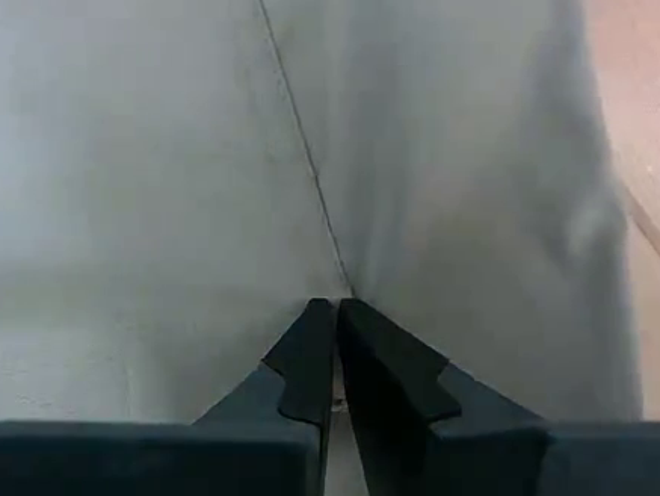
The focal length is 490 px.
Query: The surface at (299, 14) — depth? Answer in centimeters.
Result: Depth: 11.2 centimeters.
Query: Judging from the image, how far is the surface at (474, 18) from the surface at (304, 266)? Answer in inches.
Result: Best guess: 2.7 inches.
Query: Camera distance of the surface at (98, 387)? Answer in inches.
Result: It's 4.1 inches away.
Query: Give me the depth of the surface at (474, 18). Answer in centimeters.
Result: Its depth is about 11.0 centimeters.
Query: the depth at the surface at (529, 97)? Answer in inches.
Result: About 4.3 inches from the camera.
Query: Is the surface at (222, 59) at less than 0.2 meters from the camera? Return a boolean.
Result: True
